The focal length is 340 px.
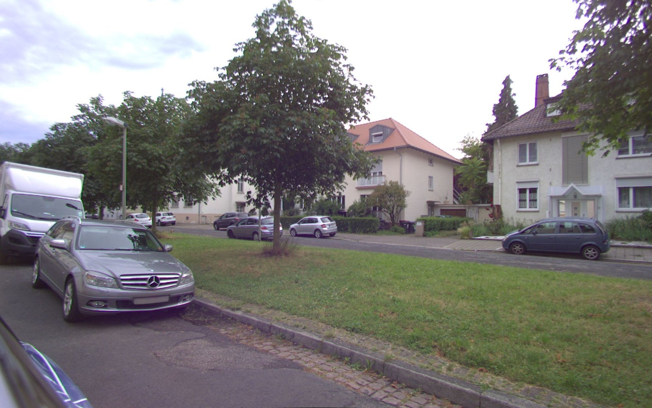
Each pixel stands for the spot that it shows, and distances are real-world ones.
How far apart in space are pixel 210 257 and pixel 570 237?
47.2ft

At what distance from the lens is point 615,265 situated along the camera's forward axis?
1277 centimetres

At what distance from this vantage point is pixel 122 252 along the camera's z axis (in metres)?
6.97

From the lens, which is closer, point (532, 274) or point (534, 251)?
point (532, 274)

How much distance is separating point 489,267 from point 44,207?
14535 mm

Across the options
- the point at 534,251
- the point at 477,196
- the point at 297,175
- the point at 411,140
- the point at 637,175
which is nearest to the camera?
the point at 297,175

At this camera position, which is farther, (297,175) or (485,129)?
(485,129)

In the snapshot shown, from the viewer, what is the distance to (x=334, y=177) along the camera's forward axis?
1338cm

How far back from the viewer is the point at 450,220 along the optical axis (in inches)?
1023

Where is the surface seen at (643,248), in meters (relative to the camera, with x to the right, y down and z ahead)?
(14.90, 2.05, 15.65)

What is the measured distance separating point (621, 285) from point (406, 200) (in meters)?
20.9

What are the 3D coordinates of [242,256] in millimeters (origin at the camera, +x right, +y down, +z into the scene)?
(-2601, 1726, 11275)

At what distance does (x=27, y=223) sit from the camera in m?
9.40

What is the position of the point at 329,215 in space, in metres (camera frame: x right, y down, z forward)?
(0.79, 1.11, 31.37)

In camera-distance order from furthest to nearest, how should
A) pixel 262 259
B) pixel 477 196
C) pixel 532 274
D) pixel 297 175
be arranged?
pixel 477 196, pixel 297 175, pixel 262 259, pixel 532 274

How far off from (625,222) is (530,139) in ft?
22.6

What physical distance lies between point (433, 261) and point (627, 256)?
9454 millimetres

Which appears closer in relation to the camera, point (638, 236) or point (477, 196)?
point (638, 236)

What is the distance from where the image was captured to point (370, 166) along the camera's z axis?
35.3 ft

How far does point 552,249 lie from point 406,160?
15274 millimetres

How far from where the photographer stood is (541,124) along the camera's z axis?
21.7 meters

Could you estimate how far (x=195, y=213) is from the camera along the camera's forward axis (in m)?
43.3

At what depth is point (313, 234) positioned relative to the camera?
77.3ft
